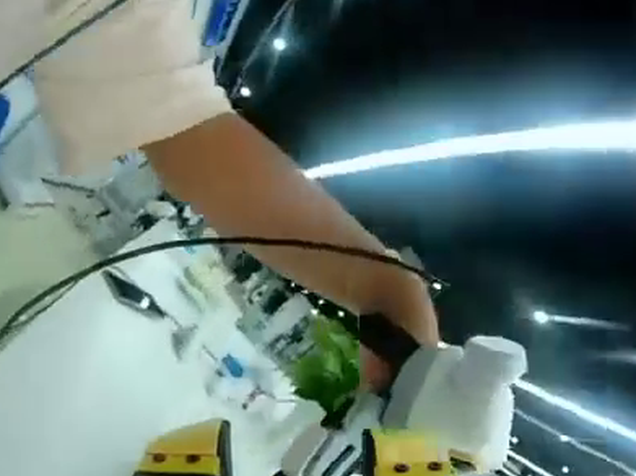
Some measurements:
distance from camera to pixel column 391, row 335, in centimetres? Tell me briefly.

Seen from the camera, pixel column 391, row 335 lies at a depth of 20.7 centimetres.

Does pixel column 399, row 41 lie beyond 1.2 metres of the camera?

yes

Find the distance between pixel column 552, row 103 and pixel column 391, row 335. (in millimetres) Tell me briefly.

The distance of pixel column 552, row 103 from pixel column 391, row 335 is about 2191 millimetres.

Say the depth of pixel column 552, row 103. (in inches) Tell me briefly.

Pixel column 552, row 103 lies at roughly 64.4 inches from the camera.

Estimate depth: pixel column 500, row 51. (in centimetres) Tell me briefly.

Looking through the camera, pixel column 500, row 51 is about 171.0 centimetres away.

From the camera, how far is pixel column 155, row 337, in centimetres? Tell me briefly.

The z-distance from the camera to pixel column 155, row 337 is 55.7 centimetres.

